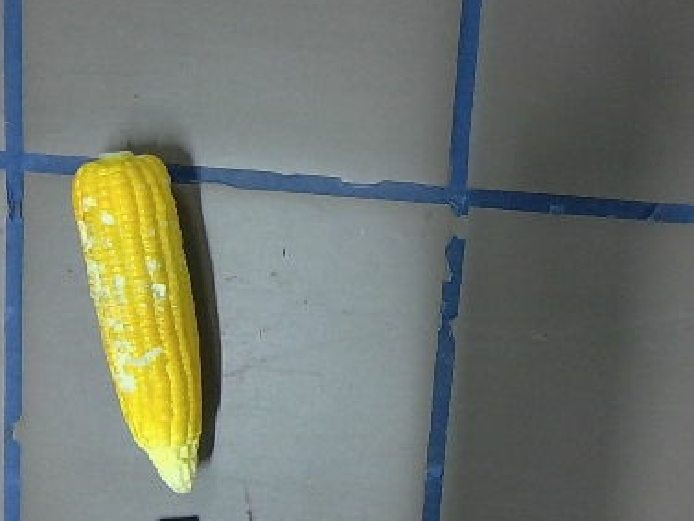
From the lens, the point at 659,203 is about 43.6 cm away.
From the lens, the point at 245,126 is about 44.7 cm away.
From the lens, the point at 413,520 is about 48.3 cm away.
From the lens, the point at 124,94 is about 44.9 cm away.
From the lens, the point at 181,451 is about 45.1 cm away.
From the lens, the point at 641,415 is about 46.0 cm away.
